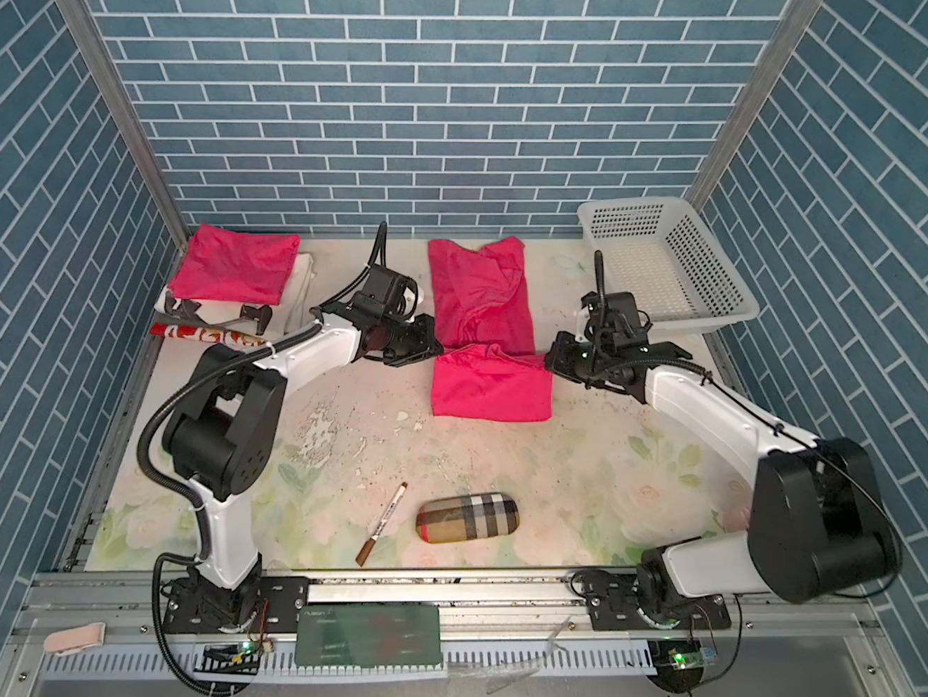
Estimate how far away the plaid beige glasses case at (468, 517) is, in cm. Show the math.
Edges: (416, 523), (519, 511)
True span ≈ 16.2 cm
Apparent span = √((519 − 416)² + (523 − 511)²) = 104 px
Focal length ≈ 520 px
Distance from the camera = focal length × true span ÷ apparent span = 520 × 16.2 ÷ 104 = 81.0 cm
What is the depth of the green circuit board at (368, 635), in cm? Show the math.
Edges: (295, 635), (442, 635)
True span ≈ 20.2 cm
Apparent span = 442 − 295 = 147 px
Distance from the camera = focal length × true span ÷ apparent span = 520 × 20.2 ÷ 147 = 71.5 cm
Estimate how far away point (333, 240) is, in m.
1.245
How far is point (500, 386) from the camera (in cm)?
91.9
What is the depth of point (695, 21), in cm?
88.9
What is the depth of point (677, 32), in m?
0.903
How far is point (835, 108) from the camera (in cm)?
80.2
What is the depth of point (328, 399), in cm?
96.7
